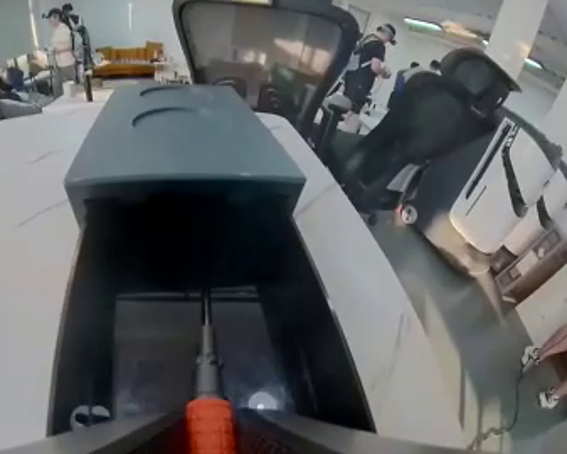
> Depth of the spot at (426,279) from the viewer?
Roughly 1468 mm.
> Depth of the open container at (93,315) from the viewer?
Roughly 104 mm.
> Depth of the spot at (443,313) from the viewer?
Roughly 1306 mm.
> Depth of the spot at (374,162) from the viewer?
Roughly 1174 mm.
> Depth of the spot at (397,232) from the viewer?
Roughly 1741 mm.
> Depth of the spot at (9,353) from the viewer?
Roughly 83 mm.
